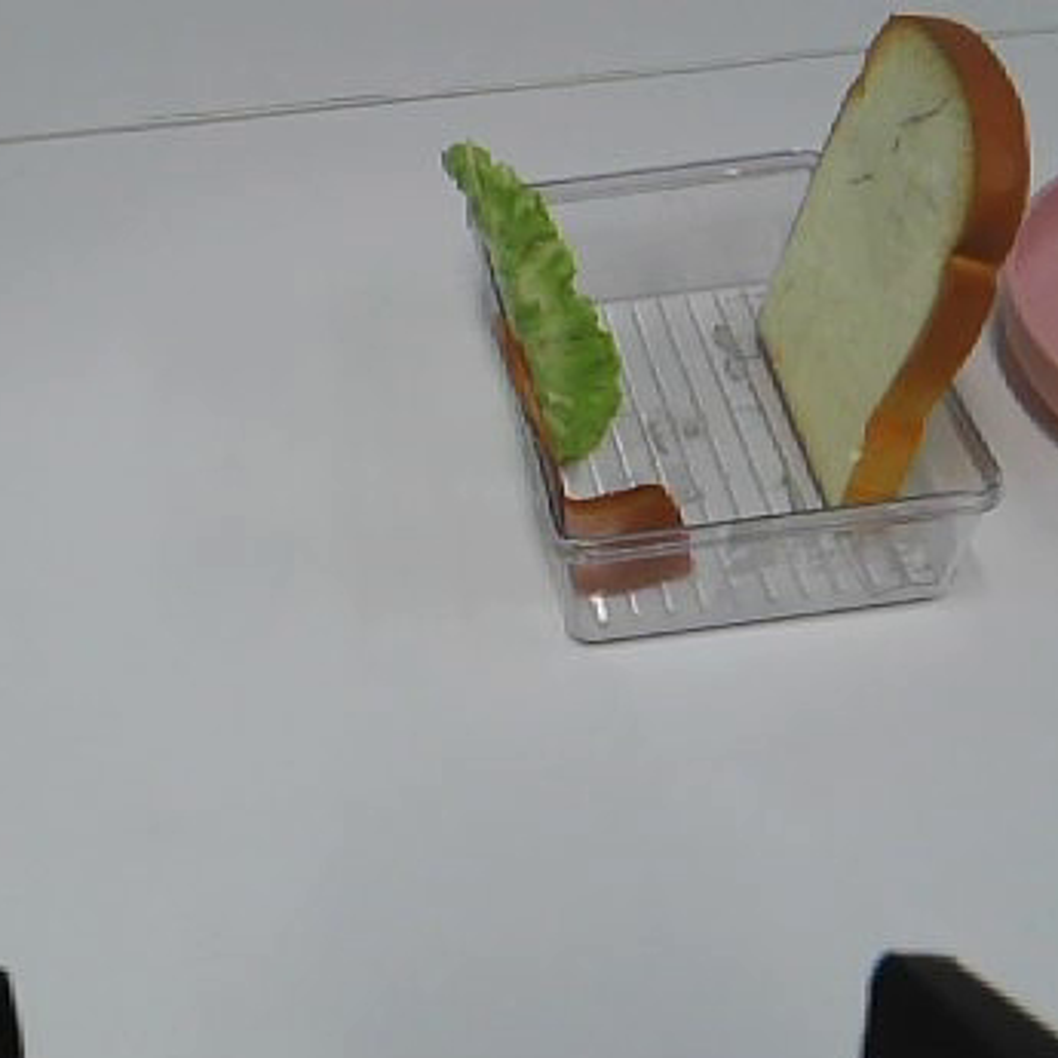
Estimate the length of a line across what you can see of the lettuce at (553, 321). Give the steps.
True size ~ 10.1 cm
Endpoints: (498, 162), (597, 445)
Apparent size = sqrt((597 - 498)**2 + (445 - 162)**2) = 300 px
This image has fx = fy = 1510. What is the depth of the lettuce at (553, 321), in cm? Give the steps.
Depth = focal length * true size / apparent size = 1510 * 10.1 / 300 = 50.8 cm
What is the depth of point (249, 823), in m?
0.43
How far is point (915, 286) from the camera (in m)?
0.45
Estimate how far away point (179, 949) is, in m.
0.41
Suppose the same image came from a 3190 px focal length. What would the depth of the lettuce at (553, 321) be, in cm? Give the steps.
Depth = focal length * true size / apparent size = 3190 * 10.1 / 300 = 107.4 cm
